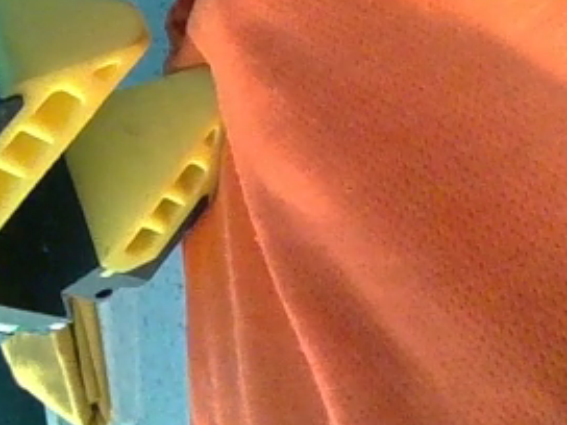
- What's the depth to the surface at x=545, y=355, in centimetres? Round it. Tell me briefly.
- Approximately 12 cm.
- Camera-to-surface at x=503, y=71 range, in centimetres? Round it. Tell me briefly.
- Roughly 12 cm.
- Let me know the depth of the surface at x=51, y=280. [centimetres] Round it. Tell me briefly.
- 24 cm from the camera.
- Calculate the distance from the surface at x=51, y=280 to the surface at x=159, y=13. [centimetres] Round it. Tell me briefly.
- Straight line: 11 cm.
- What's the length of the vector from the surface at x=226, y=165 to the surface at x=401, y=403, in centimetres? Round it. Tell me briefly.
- Roughly 10 cm.
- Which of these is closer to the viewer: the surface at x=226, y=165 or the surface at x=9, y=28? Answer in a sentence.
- The surface at x=9, y=28 is in front.
